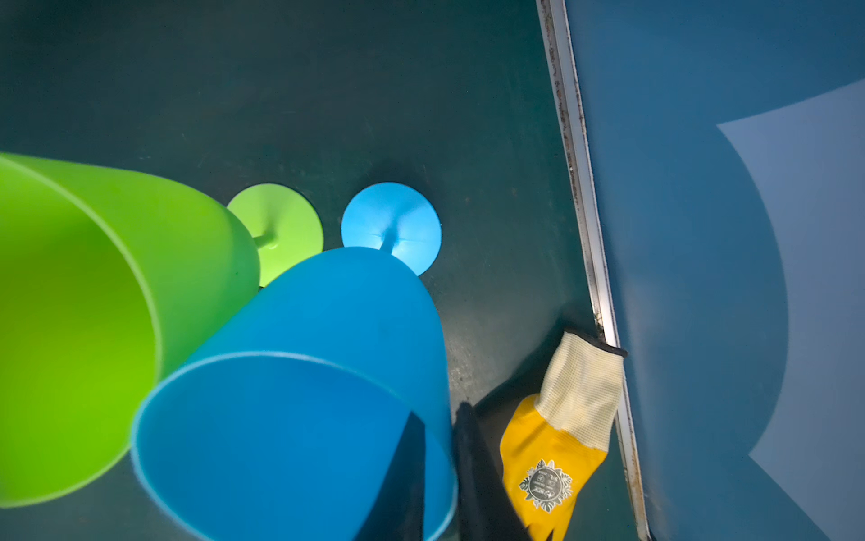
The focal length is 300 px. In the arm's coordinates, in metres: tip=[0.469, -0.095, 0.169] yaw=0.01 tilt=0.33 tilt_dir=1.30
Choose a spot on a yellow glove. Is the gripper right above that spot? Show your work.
Yellow glove: pixel (557, 433)
Going straight down, the gripper lands at: (417, 290)
Gap right in the picture ≈ 0.113 m
Gap up in the picture ≈ -0.107 m
Picture right, in the arm's axes = (cos(yaw), sin(yaw)) = (cos(0.01), sin(0.01)) = (1.000, 0.010)
Picture up, in the arm's axes = (-sin(yaw), cos(yaw)) = (-0.010, 1.000)
Move = gap right × picture right + gap up × picture up = 0.113 × (1.000, 0.010) + (-0.107) × (-0.010, 1.000) = (0.114, -0.106) m
New position = tip + move = (0.469, -0.095) + (0.114, -0.106) = (0.583, -0.201) m
Length of the move = √(0.114² + (-0.106)²) = 0.156 m
Lined up (within 0.02 m)? 0.156 ≥ 0.02, so no
